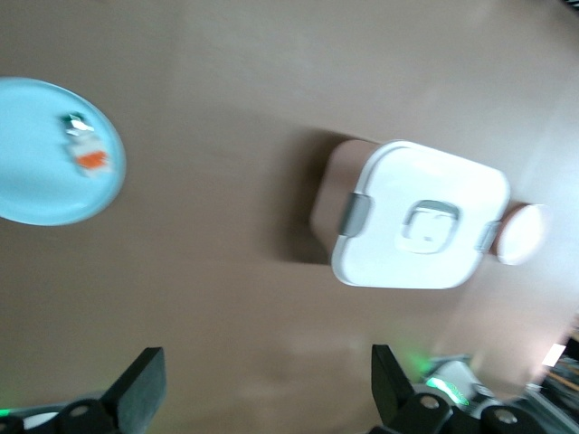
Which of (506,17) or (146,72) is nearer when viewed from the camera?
(146,72)

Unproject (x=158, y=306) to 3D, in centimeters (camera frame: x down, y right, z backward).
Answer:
(14.7, -23.2, -60.5)

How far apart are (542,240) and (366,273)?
2.621 feet

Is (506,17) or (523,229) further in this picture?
(523,229)

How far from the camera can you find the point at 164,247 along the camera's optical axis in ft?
1.861

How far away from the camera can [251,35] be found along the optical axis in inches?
19.62

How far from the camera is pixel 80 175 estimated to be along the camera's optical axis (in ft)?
1.549

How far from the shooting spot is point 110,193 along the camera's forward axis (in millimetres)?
489

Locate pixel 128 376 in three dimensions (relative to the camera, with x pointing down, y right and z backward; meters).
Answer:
(0.055, -0.058, -0.123)

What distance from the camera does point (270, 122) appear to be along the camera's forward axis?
560 millimetres

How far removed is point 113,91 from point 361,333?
724 millimetres

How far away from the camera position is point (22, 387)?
559 mm

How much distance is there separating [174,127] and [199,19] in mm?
147

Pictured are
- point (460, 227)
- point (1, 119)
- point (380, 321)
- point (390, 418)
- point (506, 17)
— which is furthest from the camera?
point (380, 321)

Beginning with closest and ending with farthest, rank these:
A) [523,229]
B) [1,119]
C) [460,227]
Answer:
[1,119], [460,227], [523,229]

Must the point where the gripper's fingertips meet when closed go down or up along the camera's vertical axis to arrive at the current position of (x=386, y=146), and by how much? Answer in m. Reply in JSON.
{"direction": "up", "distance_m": 0.167}

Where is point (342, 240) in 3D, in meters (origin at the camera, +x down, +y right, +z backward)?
(0.029, 0.073, -0.517)

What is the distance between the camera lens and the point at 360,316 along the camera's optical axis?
2.740 ft

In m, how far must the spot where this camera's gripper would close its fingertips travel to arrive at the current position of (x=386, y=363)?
0.057

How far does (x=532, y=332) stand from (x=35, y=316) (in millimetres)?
1494

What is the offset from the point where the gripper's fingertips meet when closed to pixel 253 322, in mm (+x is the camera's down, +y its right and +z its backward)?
(142, -68, -541)

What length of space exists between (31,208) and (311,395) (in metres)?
0.733

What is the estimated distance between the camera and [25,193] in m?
0.455

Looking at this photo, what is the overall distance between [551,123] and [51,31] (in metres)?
1.017

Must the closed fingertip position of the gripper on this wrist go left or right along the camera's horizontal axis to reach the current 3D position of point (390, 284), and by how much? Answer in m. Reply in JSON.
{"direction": "right", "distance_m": 0.176}

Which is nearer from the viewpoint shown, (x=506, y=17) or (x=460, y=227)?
(x=460, y=227)

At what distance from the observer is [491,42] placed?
677 mm
